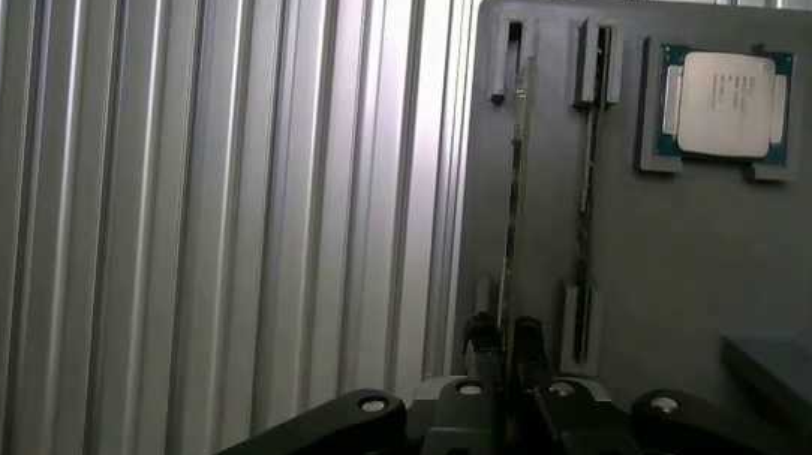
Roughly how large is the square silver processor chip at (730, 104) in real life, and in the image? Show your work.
True span ≈ 4.3 cm
Edges: (668, 100), (772, 108)
Span in pixels = √((772 - 668)² + (108 - 100)²) = 104 px
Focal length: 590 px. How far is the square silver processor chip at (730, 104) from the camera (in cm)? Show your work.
Depth = focal length × true span / span in pixels = 590 × 4.3 / 104 = 24.4 cm
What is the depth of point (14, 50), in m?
0.282
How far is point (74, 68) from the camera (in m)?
0.280
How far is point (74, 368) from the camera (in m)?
0.278
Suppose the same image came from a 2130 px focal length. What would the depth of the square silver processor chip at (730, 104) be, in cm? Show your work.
Depth = focal length × true span / span in pixels = 2130 × 4.3 / 104 = 88.1 cm
